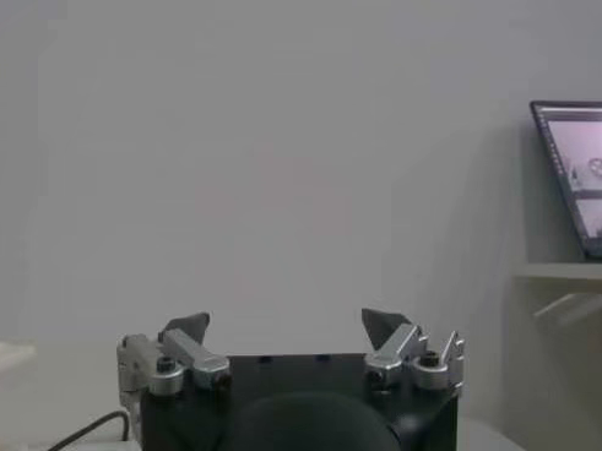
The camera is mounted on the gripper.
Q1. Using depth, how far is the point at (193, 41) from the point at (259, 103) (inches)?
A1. About 5.5 in.

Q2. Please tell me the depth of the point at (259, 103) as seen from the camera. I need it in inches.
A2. Roughly 24.3 in from the viewpoint.

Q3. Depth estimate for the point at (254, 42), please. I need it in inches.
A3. Maybe 24.7 in.

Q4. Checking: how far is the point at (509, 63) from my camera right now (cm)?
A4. I'd estimate 69.7 cm.

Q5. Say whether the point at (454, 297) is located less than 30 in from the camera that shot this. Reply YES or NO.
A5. YES.

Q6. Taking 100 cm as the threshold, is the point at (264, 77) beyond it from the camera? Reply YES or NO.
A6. NO.

